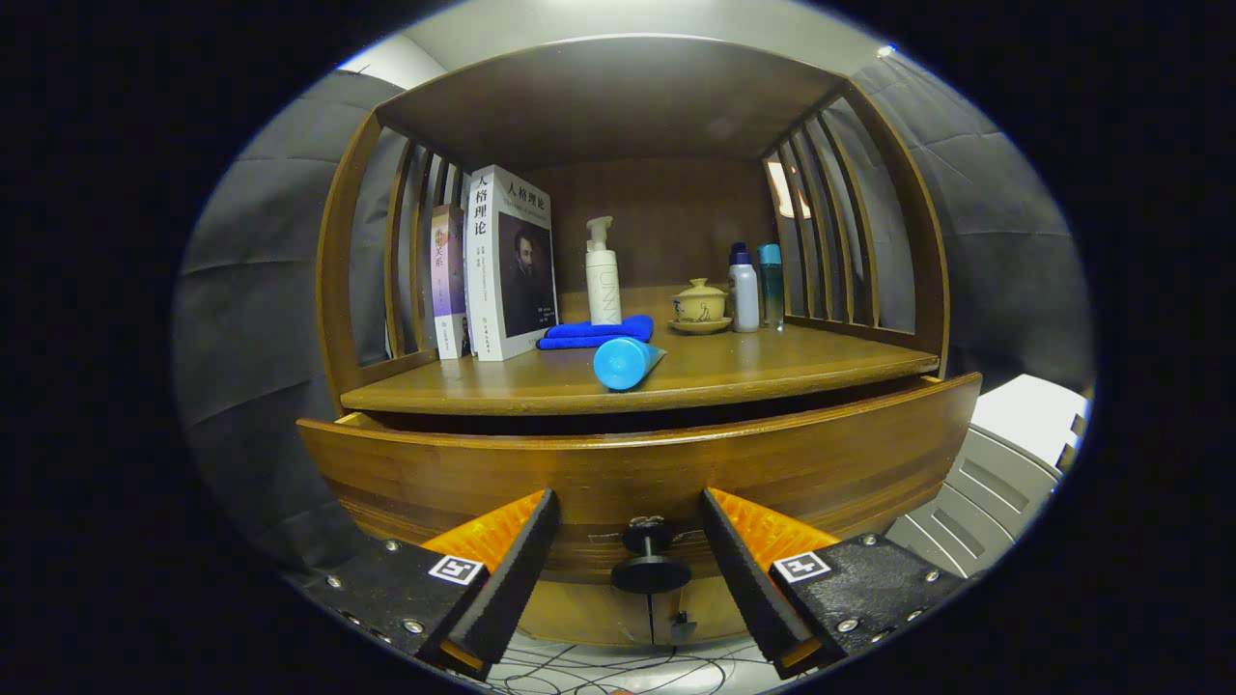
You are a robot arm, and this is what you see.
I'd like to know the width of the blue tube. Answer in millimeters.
33 millimetres
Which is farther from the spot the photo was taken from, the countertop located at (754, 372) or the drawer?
the countertop
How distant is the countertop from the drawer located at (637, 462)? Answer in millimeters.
119 millimetres
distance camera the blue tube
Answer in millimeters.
184 millimetres
